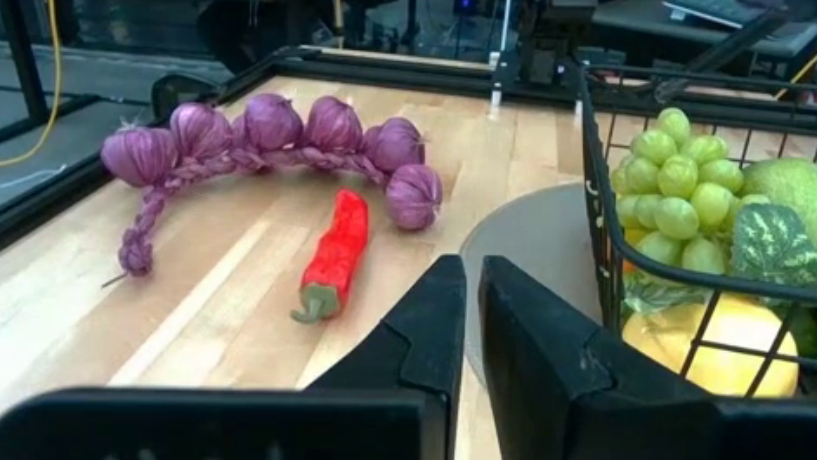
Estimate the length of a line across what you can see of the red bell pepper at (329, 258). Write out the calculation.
Real size ≈ 3.0 cm
Opposite edges: (315, 253), (356, 267)
Apparent size = sqrt((356 - 315)^2 + (267 - 253)^2) = 43 px
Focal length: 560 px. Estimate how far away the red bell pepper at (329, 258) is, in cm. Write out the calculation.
Distance = focal length * real size / apparent size = 560 * 3.0 / 43 = 39.1 cm
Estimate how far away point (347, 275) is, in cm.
37.1
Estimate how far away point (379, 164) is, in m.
0.462
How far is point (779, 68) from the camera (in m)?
0.906
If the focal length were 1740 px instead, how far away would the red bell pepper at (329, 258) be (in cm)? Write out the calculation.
Distance = focal length * real size / apparent size = 1740 * 3.0 / 43 = 121.4 cm
